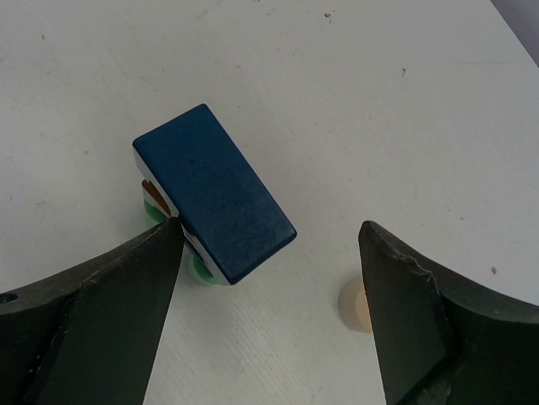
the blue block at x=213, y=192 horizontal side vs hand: left
